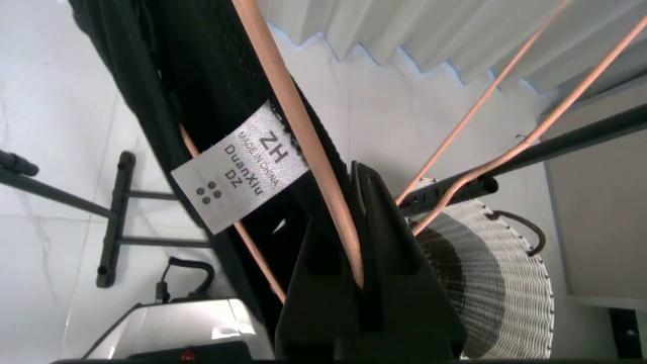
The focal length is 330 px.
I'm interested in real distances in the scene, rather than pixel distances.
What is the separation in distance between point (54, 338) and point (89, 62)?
32.34 inches

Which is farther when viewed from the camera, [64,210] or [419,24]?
[419,24]

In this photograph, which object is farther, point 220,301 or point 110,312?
point 110,312

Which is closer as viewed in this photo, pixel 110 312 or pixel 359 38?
pixel 110 312

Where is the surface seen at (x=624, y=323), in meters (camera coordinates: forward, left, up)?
(1.293, -1.216, -0.565)

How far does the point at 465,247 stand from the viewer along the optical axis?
3.132 feet

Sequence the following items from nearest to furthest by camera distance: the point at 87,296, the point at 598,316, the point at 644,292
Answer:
the point at 87,296
the point at 644,292
the point at 598,316

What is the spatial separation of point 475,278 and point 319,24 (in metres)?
0.993

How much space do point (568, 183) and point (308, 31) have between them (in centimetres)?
120.2

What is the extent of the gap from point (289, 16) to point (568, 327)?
159.0 cm

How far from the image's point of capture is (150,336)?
735 millimetres

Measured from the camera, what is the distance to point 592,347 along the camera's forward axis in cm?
128.7

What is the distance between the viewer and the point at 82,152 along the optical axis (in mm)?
971

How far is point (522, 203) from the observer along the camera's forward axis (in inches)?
52.95

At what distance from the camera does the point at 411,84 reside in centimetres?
132.1

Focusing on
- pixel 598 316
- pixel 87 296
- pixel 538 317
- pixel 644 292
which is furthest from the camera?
pixel 598 316

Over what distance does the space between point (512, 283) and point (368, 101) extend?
2.551 feet

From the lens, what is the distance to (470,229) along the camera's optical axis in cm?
87.2

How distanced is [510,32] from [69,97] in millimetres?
1438

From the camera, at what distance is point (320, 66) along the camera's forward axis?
4.062ft

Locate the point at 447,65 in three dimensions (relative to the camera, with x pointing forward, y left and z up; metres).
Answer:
(1.375, -0.533, 0.495)

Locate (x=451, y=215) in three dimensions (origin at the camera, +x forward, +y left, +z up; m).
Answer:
(0.877, -0.350, -0.090)

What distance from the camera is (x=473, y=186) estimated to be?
0.458 metres
